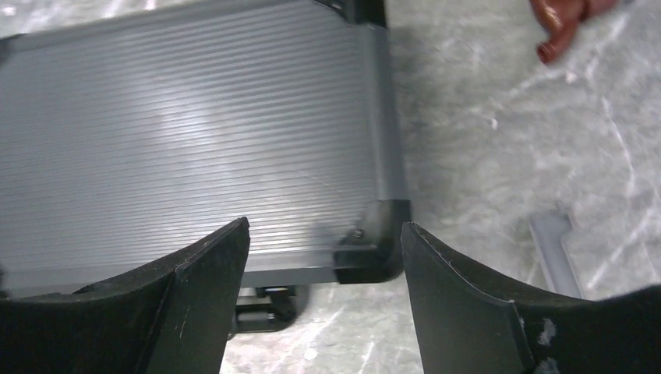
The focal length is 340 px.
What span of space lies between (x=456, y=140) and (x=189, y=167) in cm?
22.0

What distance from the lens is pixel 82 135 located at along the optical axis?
24.2cm

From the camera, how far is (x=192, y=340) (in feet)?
0.311

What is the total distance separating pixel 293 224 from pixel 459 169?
16.5cm

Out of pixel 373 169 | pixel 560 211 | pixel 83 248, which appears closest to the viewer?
pixel 373 169

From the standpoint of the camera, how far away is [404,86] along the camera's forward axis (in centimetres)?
31.1

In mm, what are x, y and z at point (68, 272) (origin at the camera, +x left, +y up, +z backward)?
(186, -60, -233)

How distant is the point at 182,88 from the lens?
0.233 meters

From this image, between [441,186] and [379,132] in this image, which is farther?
[441,186]

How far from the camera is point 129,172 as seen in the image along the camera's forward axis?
0.234 metres

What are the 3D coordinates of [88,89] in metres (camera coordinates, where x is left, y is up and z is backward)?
(0.181, 0.070, -0.244)

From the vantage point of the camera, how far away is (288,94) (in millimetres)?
221

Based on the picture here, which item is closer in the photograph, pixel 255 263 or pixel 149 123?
pixel 255 263

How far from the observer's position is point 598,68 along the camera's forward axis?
0.941 feet

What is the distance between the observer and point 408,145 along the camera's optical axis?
1.006 ft

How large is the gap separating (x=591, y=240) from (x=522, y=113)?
4.74 inches

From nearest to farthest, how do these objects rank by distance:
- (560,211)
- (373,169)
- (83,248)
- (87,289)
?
(87,289) → (373,169) → (83,248) → (560,211)

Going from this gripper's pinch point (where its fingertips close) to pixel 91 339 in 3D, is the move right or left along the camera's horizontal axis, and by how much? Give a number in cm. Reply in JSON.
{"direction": "left", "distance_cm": 3.6}

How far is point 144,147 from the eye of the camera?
23.4 cm

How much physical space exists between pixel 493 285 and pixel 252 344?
0.294 metres

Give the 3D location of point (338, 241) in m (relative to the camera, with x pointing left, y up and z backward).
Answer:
(-0.001, -0.034, -0.208)

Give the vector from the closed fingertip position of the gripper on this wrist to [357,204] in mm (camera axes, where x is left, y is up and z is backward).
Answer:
(-19, 7, -60)

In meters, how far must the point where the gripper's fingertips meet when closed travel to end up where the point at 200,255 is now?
0.060

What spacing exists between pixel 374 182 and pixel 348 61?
80 mm

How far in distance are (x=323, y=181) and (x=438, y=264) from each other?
0.125m

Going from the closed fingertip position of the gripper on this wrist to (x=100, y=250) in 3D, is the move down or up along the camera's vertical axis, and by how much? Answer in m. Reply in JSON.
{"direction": "down", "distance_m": 0.026}

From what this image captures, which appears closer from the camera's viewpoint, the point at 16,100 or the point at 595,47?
the point at 16,100
